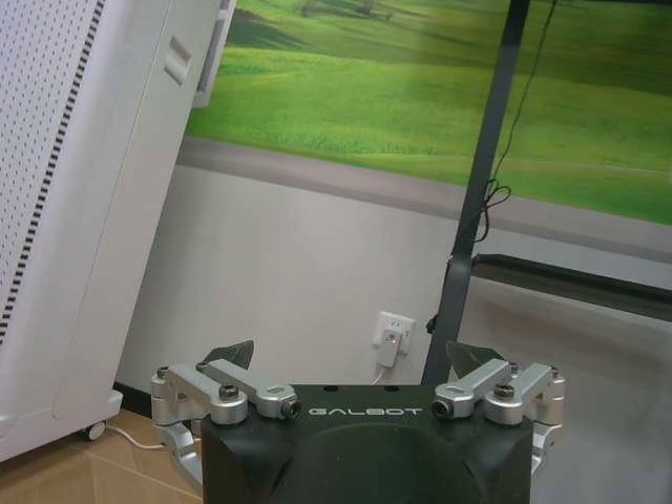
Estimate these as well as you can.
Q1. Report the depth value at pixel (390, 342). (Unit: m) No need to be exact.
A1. approx. 0.95 metres

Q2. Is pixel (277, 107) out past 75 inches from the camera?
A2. nope

